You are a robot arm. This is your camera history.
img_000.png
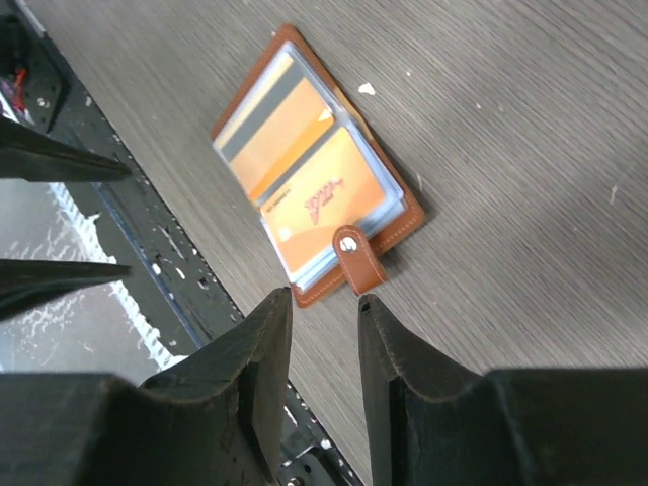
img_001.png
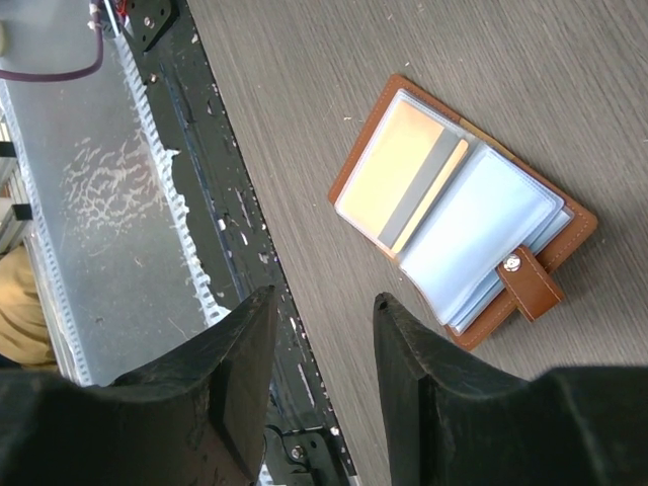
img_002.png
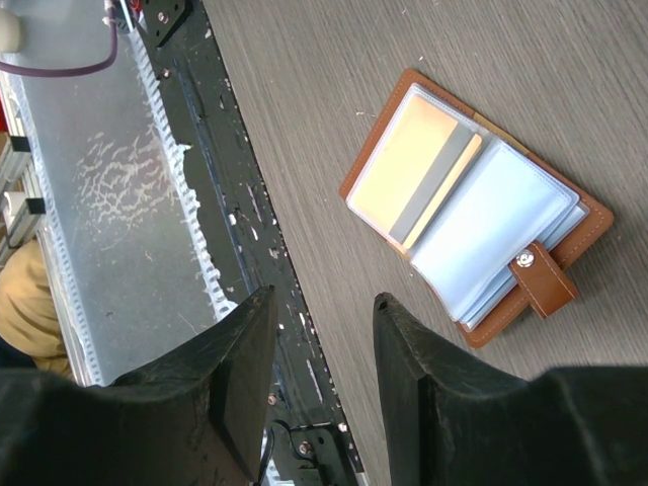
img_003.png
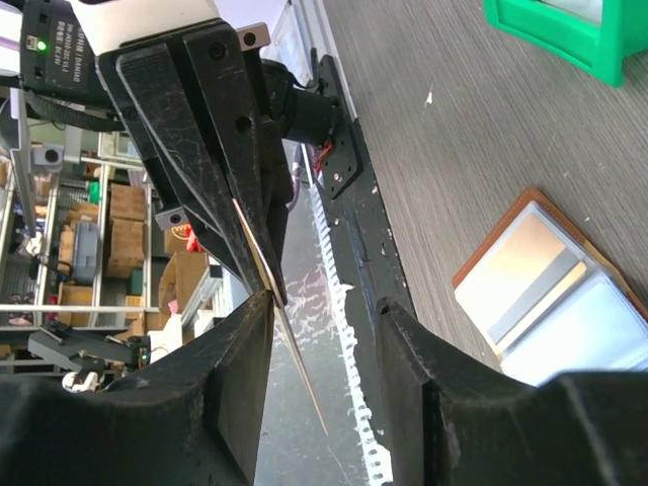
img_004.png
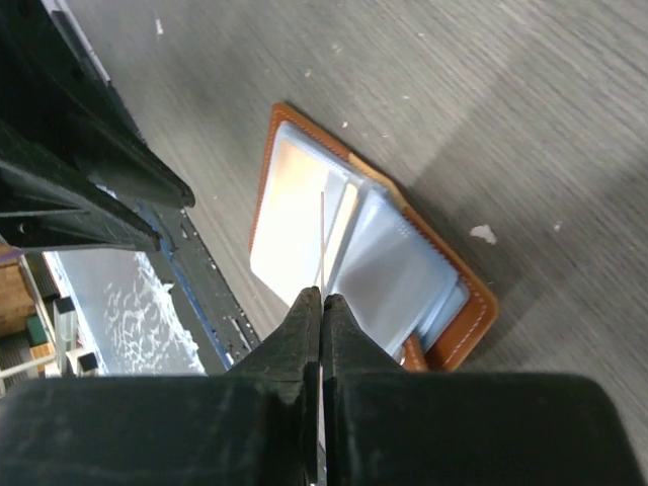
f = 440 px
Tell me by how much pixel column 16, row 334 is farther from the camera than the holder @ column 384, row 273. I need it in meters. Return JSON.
{"answer_m": 3.401}
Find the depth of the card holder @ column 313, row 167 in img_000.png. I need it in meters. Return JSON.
{"answer_m": 0.274}
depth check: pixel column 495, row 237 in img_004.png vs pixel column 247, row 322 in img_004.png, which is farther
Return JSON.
{"answer": "pixel column 247, row 322 in img_004.png"}
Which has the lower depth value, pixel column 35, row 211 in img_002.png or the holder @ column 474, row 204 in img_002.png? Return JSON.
{"answer": "holder @ column 474, row 204 in img_002.png"}
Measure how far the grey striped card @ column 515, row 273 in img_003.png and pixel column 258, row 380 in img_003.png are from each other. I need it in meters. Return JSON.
{"answer_m": 0.239}
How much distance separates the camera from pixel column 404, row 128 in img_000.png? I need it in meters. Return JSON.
{"answer_m": 0.251}
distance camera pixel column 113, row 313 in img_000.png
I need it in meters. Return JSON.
{"answer_m": 0.447}
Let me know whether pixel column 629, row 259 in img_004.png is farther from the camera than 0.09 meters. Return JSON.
{"answer": true}
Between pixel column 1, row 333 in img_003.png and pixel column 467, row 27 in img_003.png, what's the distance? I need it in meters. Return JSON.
{"answer_m": 4.323}
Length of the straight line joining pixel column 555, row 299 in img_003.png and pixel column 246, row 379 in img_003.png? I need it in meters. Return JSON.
{"answer_m": 0.240}
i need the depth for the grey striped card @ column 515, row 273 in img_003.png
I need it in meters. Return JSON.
{"answer_m": 0.299}
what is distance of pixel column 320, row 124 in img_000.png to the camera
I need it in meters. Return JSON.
{"answer_m": 0.269}
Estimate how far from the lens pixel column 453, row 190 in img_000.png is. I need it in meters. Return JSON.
{"answer_m": 0.240}
